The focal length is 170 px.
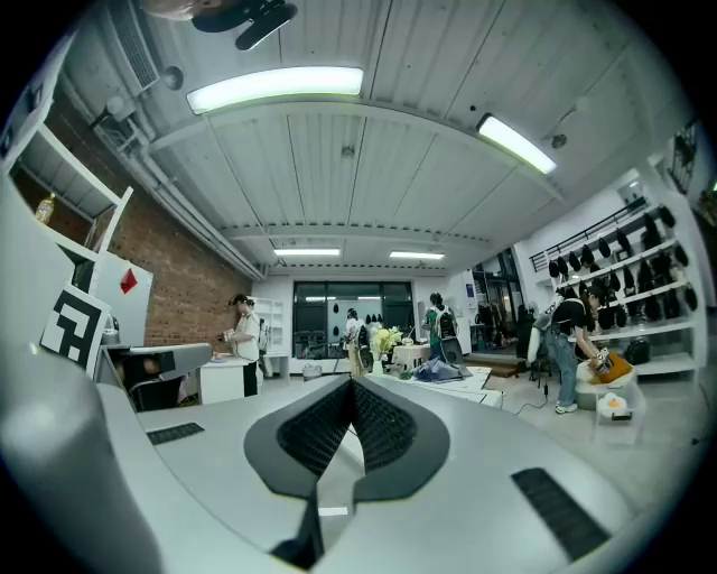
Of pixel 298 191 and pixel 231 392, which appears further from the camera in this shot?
pixel 298 191

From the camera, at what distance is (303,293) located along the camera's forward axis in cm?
462.6

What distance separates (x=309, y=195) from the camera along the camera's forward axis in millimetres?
2121

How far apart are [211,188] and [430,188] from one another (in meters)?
3.00

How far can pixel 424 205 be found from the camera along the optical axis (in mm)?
2346

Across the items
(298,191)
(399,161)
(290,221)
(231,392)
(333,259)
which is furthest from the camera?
(333,259)

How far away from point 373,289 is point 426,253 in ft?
6.79

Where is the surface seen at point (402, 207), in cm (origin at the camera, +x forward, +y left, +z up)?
(242.2, -76.3, 130.7)

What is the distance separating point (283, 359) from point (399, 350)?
8.678 ft

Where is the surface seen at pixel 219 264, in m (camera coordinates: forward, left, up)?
(2.713, 2.573, 0.532)

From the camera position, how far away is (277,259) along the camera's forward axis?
395.8cm

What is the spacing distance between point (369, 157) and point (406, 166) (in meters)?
0.46

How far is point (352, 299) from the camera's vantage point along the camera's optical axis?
4779 millimetres

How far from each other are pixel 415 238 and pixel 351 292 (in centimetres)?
243.4

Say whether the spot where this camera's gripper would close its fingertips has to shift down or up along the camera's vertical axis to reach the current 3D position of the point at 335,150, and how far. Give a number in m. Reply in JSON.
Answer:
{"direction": "up", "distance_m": 1.559}

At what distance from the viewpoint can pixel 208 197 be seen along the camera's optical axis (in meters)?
1.80

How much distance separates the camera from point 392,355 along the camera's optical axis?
3423 mm

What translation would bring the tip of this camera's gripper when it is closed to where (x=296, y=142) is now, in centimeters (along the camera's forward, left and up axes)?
(124.2, 57.9, 157.5)

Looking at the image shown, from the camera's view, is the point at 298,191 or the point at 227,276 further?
the point at 227,276

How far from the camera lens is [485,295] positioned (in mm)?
4712

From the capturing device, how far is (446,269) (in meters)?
4.90

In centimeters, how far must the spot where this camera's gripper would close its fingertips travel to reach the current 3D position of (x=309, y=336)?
456.7

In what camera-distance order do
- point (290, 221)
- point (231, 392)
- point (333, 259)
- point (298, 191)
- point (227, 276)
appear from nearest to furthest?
point (231, 392), point (298, 191), point (290, 221), point (227, 276), point (333, 259)

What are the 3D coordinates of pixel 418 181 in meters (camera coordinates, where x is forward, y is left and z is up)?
(1.882, -0.837, 1.434)

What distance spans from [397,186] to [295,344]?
4188 mm

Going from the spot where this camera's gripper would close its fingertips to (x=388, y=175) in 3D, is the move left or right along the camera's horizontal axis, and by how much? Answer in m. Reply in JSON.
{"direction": "right", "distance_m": 0.433}

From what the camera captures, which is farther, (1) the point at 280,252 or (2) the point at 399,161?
(1) the point at 280,252
